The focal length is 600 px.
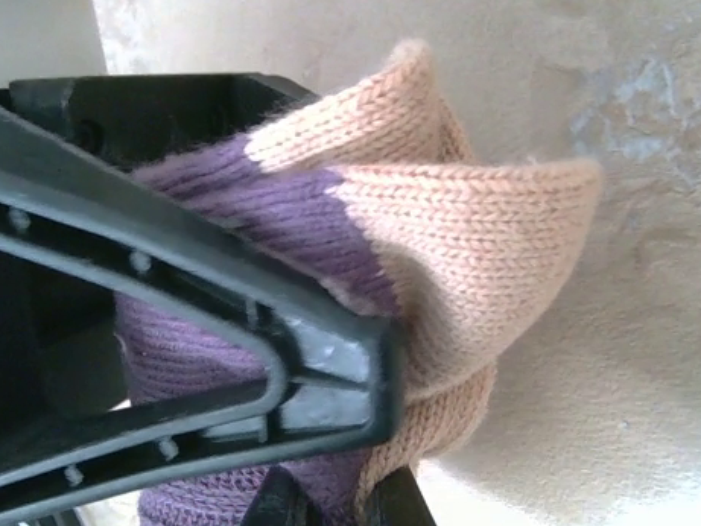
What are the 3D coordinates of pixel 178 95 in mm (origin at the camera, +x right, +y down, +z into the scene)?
(-37, -36, 129)

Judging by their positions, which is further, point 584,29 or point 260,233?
point 584,29

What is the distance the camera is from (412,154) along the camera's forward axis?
8.0 centimetres

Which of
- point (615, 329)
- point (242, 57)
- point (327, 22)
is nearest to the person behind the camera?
point (615, 329)

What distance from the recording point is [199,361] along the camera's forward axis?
0.272ft

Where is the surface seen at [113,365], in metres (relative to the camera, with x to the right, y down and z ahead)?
(-0.044, 0.019, 0.110)

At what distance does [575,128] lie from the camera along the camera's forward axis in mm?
122

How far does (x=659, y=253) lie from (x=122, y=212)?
0.306 feet

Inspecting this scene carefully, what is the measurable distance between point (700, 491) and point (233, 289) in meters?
0.093

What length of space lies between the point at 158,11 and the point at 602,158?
0.723 ft

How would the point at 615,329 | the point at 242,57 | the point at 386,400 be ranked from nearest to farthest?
the point at 386,400 < the point at 615,329 < the point at 242,57

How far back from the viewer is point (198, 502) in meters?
0.095

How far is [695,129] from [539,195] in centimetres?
5.4

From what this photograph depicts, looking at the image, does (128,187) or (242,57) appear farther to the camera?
(242,57)

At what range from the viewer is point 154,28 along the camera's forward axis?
27.0 cm

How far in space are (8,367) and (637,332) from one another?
4.27 inches

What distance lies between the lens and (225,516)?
93mm

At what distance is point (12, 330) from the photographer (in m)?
0.086

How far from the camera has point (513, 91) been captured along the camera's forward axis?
132mm

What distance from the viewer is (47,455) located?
77 mm

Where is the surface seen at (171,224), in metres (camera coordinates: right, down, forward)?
(-0.020, -0.004, 0.068)

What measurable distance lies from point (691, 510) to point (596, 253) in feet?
0.162

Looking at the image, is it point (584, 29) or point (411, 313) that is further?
point (584, 29)
